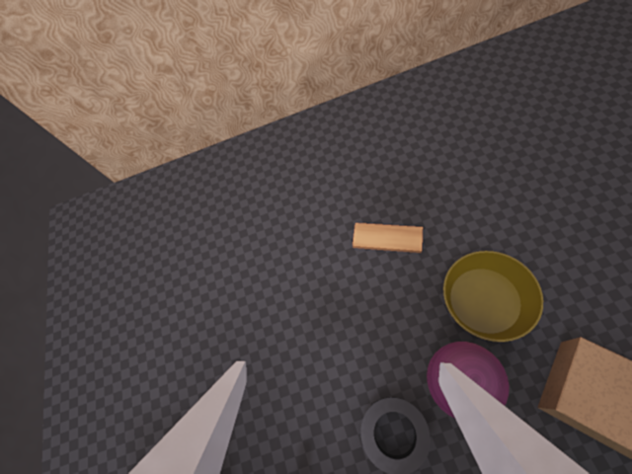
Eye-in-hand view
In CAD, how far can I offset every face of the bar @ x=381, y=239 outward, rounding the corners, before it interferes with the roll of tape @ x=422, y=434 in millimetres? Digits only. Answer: 132
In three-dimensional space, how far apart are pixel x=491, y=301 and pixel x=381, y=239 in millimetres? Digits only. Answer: 112
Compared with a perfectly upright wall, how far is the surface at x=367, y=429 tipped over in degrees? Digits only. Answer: 90
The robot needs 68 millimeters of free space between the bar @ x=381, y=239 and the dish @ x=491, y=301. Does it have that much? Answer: No.
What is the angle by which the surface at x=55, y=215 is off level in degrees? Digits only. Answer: 0
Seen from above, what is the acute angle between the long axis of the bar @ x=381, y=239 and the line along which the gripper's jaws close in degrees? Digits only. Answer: 8
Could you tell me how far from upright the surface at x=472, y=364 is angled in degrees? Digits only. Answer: 69
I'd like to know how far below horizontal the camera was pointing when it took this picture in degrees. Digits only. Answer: 64
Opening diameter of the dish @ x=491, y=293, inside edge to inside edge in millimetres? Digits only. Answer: 74
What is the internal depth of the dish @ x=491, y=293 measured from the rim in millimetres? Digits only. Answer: 22
